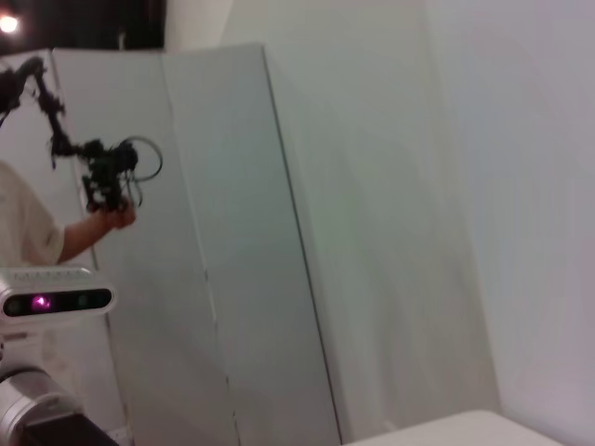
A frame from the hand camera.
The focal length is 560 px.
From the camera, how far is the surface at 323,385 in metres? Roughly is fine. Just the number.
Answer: 1.7
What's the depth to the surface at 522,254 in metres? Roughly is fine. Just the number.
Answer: 0.7
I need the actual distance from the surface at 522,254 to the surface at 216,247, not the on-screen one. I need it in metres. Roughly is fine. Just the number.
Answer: 1.1
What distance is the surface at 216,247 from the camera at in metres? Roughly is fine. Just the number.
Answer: 1.6
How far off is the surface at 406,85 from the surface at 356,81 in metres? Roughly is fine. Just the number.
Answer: 0.2
